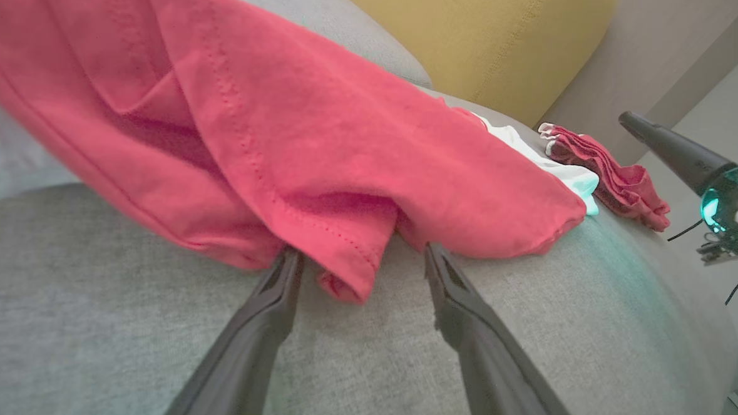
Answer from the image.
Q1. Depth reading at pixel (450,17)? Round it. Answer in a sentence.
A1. The scene depth at pixel (450,17) is 71 cm.

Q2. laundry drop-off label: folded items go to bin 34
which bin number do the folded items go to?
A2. folded items go to bin 34.

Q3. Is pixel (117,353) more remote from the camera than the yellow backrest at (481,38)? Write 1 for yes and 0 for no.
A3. 0

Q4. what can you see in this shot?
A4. some clothes or cloths, cushions, a grey couch-like surface, gripper fingers, a dark device

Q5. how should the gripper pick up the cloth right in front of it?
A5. pinch a fold of the fabric gently and lift it slowly so it doesn't snag or drag.

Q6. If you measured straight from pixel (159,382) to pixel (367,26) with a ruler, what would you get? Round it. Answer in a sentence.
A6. The vector from pixel (159,382) to pixel (367,26) has a length of 77 cm.

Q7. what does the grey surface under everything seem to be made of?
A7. it looks like woven fabric upholstery.

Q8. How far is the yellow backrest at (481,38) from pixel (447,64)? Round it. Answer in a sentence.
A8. From the yellow backrest at (481,38) to pixel (447,64) it is 8 cm.

